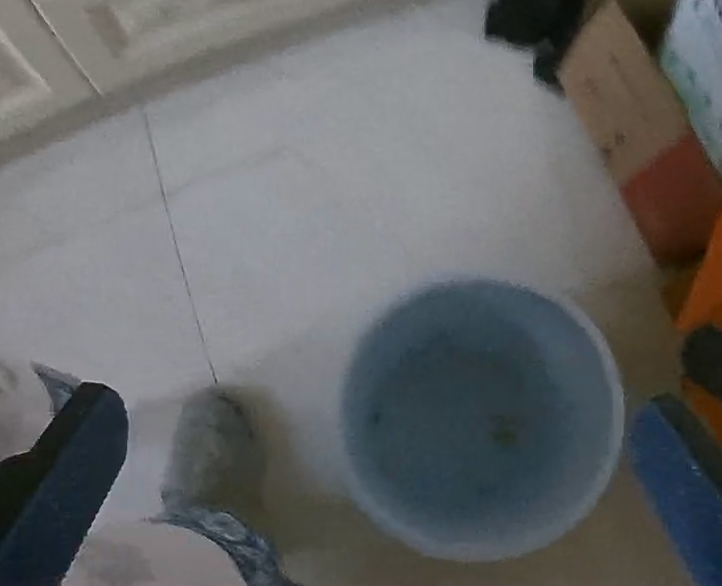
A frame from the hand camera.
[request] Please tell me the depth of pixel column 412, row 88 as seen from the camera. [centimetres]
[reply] Approx. 85.6 cm
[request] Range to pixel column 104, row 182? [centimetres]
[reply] Approx. 84.5 cm
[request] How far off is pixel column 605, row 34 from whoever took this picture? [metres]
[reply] Approx. 0.672 m
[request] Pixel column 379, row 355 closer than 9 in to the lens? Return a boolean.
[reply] False
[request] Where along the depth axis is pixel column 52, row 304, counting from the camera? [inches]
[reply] Approx. 31.9 in
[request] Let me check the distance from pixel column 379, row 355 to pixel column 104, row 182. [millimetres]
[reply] Approx. 524 mm
